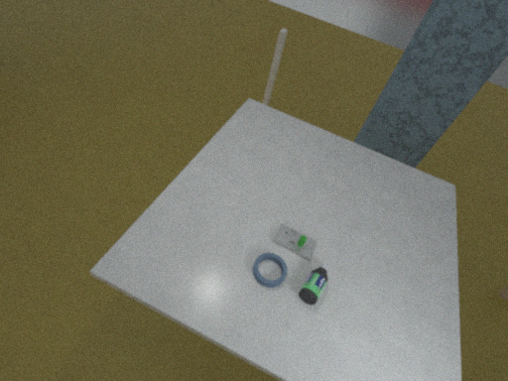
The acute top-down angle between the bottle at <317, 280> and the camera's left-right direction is 56°.
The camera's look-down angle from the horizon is 48°.
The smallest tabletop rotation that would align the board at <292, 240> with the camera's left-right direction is 27°.
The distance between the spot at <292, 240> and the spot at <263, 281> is 18 centimeters.
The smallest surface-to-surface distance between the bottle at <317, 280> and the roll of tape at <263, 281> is 5 centimeters.
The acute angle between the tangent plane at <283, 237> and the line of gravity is 89°.
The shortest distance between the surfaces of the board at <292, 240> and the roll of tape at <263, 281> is 5 centimeters.
